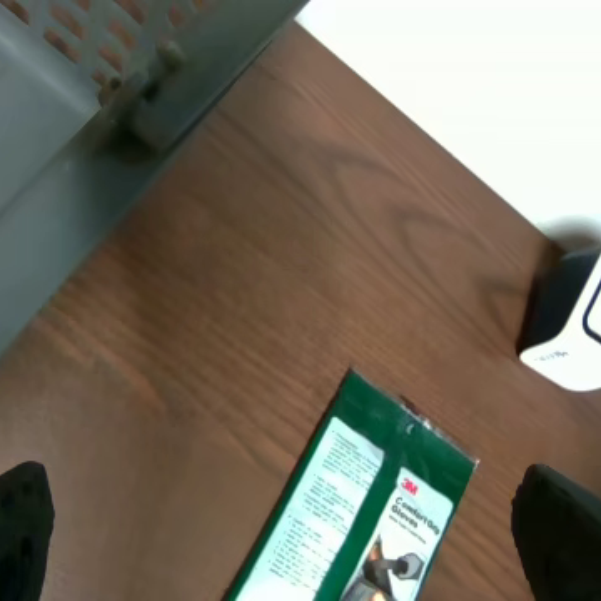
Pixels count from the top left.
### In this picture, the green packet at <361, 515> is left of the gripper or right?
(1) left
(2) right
2

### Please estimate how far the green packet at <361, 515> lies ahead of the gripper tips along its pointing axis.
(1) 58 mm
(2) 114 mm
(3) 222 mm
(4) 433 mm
3

